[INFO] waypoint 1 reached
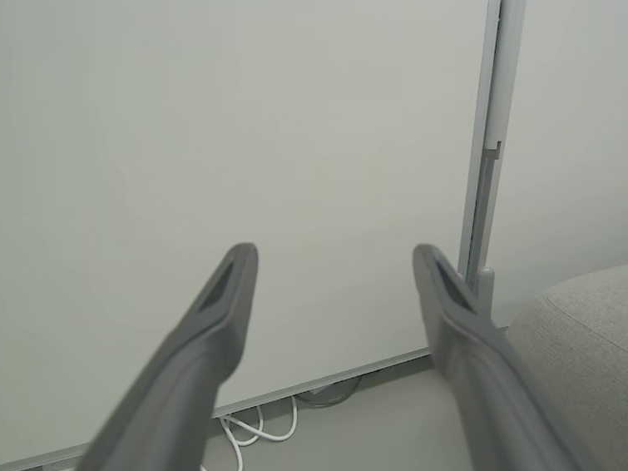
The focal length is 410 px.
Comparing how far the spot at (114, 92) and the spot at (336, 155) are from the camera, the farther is the spot at (336, 155).
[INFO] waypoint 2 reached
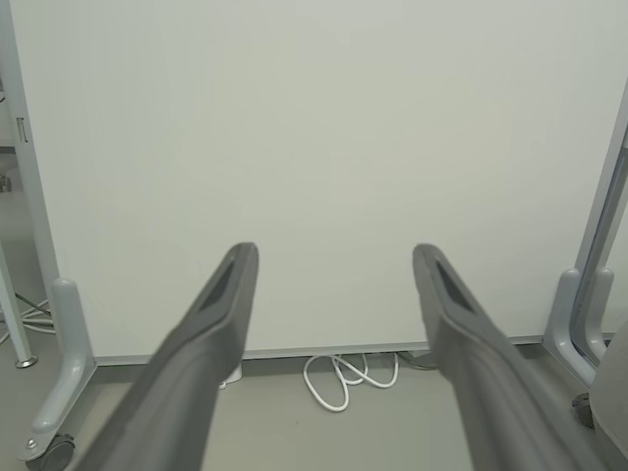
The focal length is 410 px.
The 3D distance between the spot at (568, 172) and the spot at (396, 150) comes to 333 mm.
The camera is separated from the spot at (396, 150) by 670 mm.
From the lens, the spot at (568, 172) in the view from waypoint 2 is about 705 mm away.
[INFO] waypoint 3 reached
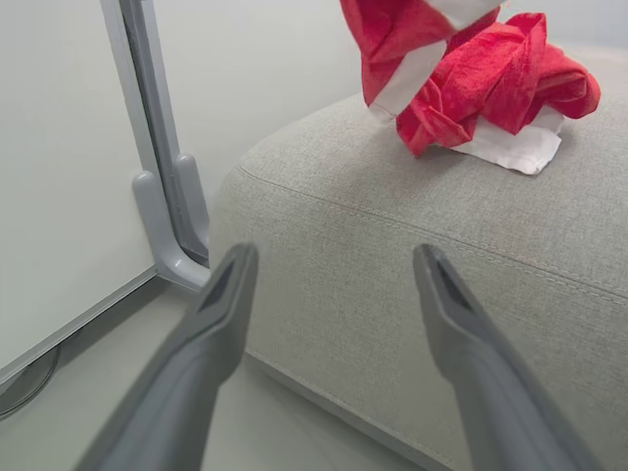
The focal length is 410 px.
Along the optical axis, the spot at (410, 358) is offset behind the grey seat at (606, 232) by 67 mm.
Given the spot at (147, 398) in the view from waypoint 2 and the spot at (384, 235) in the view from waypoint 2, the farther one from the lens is the spot at (384, 235) in the view from waypoint 2.
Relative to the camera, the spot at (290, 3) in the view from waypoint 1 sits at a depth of 540 mm.
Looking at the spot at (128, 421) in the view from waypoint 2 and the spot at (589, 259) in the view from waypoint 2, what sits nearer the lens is the spot at (128, 421) in the view from waypoint 2.
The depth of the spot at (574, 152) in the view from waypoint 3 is 342 mm.
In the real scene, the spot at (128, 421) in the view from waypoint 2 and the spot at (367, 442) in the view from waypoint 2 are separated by 732 mm, point to point.
